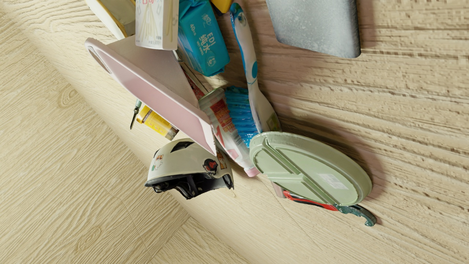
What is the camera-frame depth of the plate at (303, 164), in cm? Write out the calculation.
Opposite edges: (249, 142), (370, 191)
Real span across the view ≈ 23.7 cm
Span in pixels = √((370 - 249)² + (191 - 142)²) = 131 px
Focal length ≈ 340 px
Depth = focal length · real span / span in pixels = 340 · 23.7 / 131 = 61.5 cm
